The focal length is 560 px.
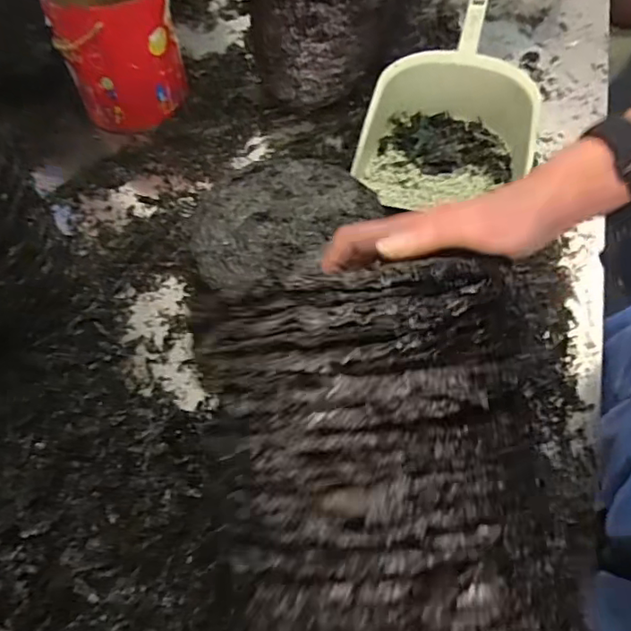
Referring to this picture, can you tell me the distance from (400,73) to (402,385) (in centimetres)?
60.8

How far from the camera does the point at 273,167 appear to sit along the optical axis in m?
0.63

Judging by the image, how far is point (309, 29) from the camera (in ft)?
2.59

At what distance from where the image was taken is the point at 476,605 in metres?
0.27

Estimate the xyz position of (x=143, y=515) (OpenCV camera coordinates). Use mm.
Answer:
(-165, 191, 531)

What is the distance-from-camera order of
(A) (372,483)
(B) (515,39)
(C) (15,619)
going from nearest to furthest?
(A) (372,483) → (C) (15,619) → (B) (515,39)

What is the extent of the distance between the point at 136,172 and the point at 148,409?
1.258 ft

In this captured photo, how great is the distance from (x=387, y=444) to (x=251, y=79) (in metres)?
0.78

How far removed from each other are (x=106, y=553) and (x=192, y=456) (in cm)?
11.7

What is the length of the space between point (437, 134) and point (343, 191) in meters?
0.27

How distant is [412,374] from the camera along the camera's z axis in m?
0.26

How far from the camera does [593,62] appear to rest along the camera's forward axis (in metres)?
0.90

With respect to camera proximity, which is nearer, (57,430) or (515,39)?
(57,430)

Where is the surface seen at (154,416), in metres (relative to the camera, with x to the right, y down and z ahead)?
(-0.175, 0.110, 0.603)

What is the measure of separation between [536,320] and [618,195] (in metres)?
0.33

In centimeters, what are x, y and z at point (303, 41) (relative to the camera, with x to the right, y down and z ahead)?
(-1.7, -38.8, 80.0)

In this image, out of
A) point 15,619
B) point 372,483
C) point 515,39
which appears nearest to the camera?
point 372,483

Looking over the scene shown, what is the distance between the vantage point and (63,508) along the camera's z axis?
1.727ft

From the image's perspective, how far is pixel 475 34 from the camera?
2.665 ft

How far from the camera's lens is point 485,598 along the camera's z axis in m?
0.27

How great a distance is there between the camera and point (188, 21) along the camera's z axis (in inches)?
39.80
